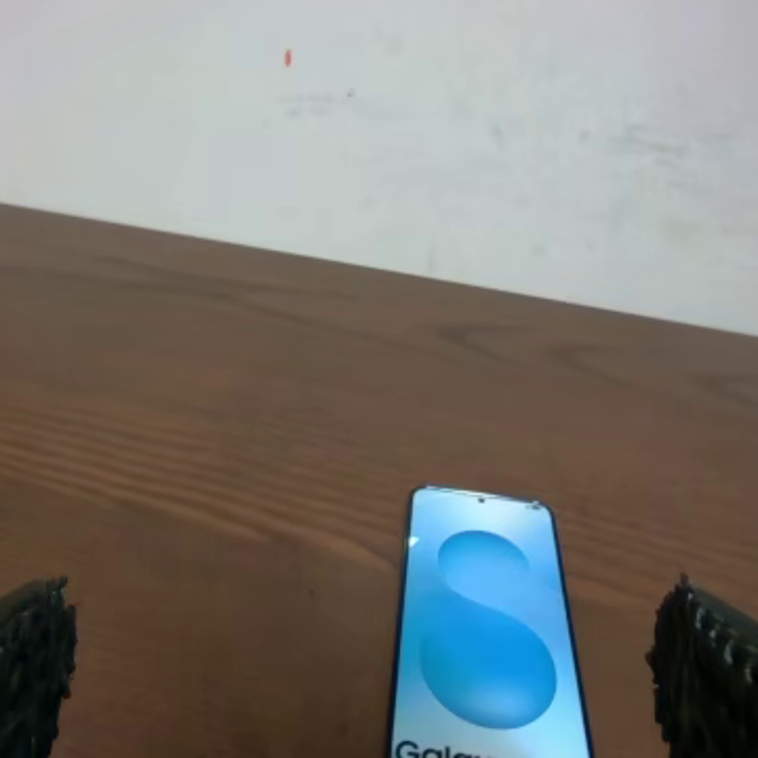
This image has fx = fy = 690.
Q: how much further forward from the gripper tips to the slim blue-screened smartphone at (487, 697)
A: About 0.110 m, forward only.
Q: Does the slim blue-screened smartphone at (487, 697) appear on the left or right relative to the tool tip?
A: Right, I think.
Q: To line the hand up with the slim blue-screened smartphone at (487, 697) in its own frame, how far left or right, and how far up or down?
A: Go 0.046 m right and 0.151 m down.
